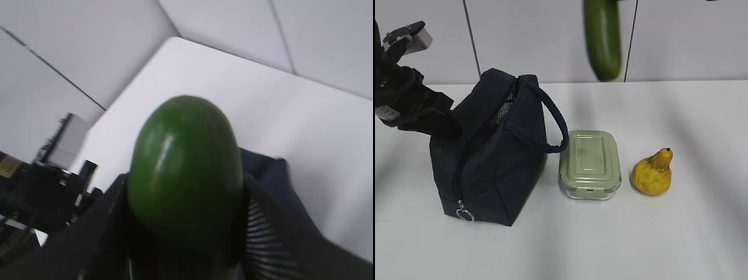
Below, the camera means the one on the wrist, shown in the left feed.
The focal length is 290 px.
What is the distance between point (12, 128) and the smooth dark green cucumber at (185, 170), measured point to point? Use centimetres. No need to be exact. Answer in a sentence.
A straight line from point (12, 128) to the smooth dark green cucumber at (185, 170) would be 73 centimetres long.
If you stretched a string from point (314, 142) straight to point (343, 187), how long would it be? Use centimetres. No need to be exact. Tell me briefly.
The straight-line distance between point (314, 142) and point (343, 187) is 8 centimetres.
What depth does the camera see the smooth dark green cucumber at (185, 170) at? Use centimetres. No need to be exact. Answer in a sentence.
The camera's distance to the smooth dark green cucumber at (185, 170) comes out to 9 centimetres.
